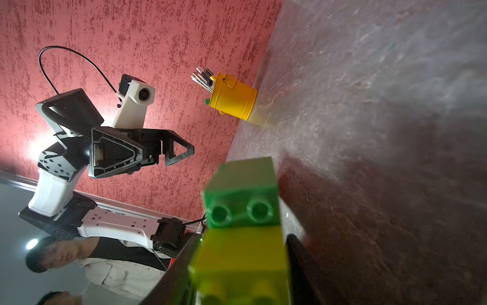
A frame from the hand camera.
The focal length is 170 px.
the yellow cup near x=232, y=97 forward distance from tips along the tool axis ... 15.9in
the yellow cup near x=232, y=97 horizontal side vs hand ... left
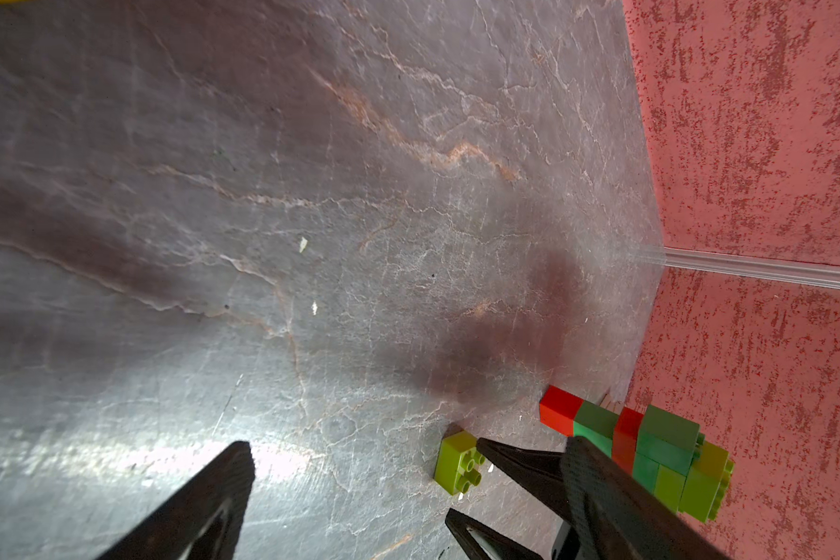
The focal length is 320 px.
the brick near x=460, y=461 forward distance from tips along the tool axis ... 3.6in
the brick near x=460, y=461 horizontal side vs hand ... right
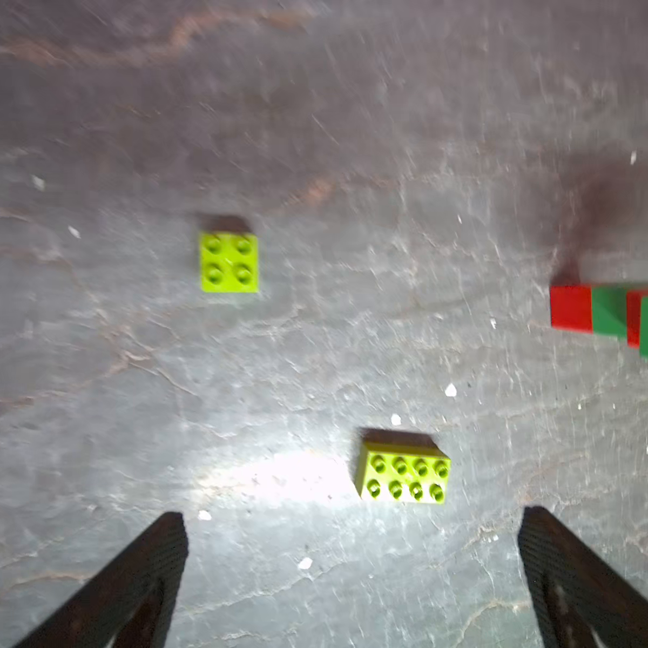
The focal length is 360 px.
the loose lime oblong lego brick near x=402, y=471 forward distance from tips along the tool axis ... 4.7in
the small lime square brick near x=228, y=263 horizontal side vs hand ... left
